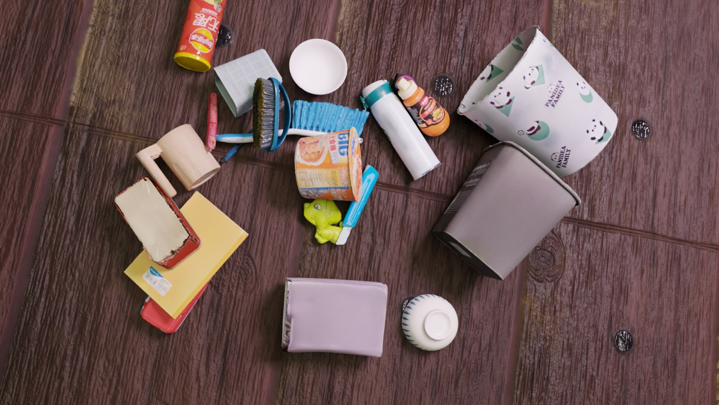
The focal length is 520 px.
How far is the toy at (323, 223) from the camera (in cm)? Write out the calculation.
Opposite edges: (321, 199), (321, 244)
Actual size across the line of sight ≈ 9.2 cm
Size in pixels = 244 - 199 = 45 px
Distance = focal length * actual size / size in pixels = 520 * 9.2 / 45 = 106.3 cm
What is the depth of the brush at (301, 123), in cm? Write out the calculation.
Opposite edges: (217, 135), (365, 124)
Actual size across the line of sight ≈ 30.5 cm
Size in pixels = sqrt((365 - 217)^2 + (135 - 124)^2) = 148 px
Distance = focal length * actual size / size in pixels = 520 * 30.5 / 148 = 107.2 cm
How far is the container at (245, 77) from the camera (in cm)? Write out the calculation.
Opposite edges: (221, 96), (274, 64)
Actual size across the line of sight ≈ 12.4 cm
Size in pixels = sqrt((274 - 221)^2 + (96 - 64)^2) = 62 px
Distance = focal length * actual size / size in pixels = 520 * 12.4 / 62 = 104.0 cm
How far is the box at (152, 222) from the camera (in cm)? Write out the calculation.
Opposite edges: (130, 185), (182, 260)
Actual size across the line of sight ≈ 17.1 cm
Size in pixels = sqrt((182 - 130)^2 + (260 - 185)^2) = 91 px
Distance = focal length * actual size / size in pixels = 520 * 17.1 / 91 = 97.7 cm
